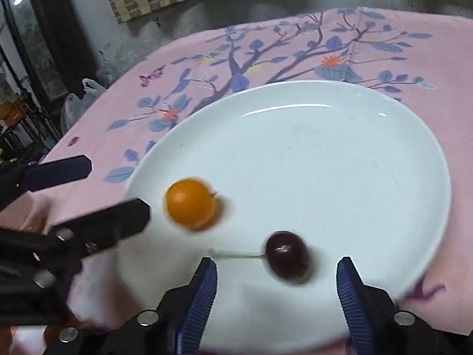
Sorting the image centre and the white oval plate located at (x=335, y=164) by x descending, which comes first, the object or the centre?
the object
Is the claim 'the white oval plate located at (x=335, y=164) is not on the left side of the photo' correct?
yes
